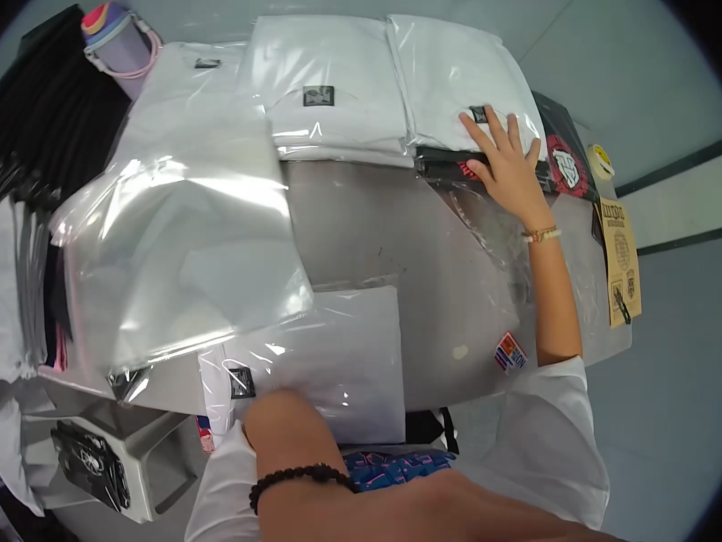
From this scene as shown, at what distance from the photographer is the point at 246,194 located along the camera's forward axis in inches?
12.26

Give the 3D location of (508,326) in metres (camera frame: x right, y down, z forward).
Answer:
(0.234, 0.084, 0.386)

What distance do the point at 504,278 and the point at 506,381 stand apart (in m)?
0.17

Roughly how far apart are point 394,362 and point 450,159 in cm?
28.2

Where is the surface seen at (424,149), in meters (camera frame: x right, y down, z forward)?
(0.087, -0.165, 0.345)

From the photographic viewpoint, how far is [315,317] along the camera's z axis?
1.065 ft

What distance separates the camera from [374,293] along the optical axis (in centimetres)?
34.5

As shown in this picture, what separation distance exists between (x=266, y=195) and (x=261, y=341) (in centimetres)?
17.9

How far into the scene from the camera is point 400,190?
386mm

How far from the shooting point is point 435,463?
0.802 feet

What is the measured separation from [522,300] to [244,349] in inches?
16.19

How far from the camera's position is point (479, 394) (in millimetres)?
371

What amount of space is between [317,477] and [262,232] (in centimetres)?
27.7

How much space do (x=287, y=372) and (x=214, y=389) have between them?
0.10 meters

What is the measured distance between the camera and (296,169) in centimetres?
36.5

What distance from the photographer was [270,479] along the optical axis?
0.10 metres

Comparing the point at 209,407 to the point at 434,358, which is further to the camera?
the point at 434,358

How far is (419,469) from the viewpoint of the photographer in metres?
0.23

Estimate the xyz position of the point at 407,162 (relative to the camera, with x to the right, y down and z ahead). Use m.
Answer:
(0.062, -0.144, 0.345)
